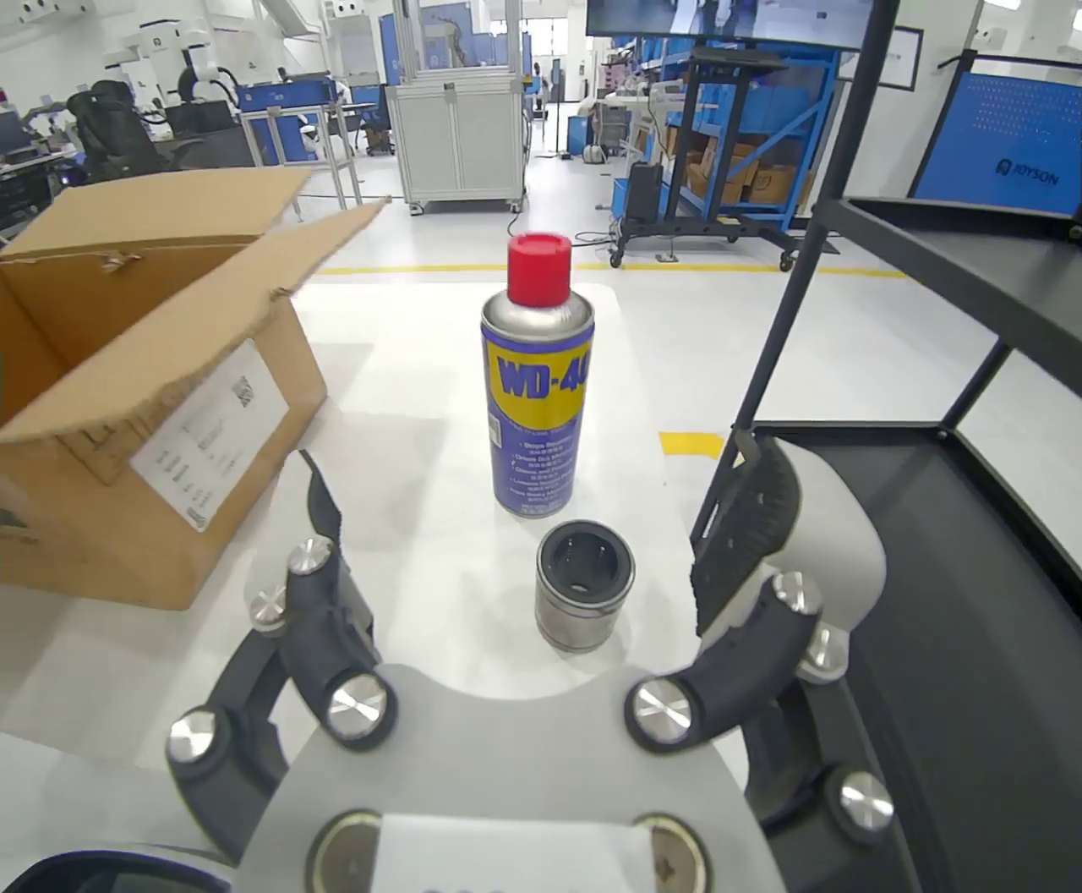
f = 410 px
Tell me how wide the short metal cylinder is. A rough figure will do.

Somewhere near 5 centimeters.

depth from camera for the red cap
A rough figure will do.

Its depth is about 20 centimeters.

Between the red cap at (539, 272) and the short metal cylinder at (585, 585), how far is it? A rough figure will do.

Straight line: 16 centimeters.

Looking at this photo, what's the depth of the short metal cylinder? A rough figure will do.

About 22 centimeters from the camera.

